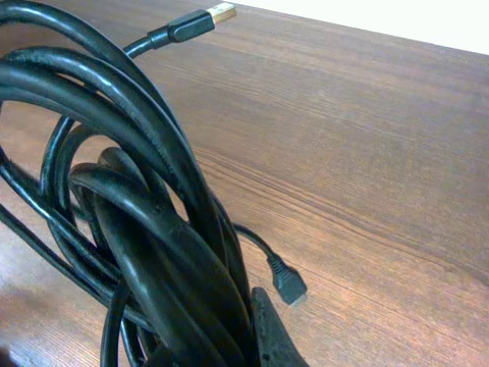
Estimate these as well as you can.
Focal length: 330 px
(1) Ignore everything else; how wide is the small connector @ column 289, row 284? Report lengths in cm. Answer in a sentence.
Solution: The width of the small connector @ column 289, row 284 is 3.0 cm.
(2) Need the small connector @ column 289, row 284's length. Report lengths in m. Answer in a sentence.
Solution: Physically, the small connector @ column 289, row 284 is about 0.057 m in length.
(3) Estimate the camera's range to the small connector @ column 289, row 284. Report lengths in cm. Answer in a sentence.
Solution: The range from the camera to the small connector @ column 289, row 284 is 38.2 cm.
